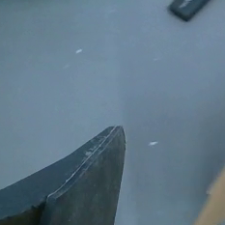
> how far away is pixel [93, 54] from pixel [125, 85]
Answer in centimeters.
Approximately 4.2 cm
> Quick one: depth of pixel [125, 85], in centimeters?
Approximately 32.3 cm
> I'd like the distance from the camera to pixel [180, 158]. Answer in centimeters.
Approximately 29.3 cm
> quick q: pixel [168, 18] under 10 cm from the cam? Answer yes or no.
No
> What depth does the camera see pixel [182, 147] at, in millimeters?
Approximately 296 mm
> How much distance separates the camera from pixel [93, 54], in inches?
Approximately 13.3 in
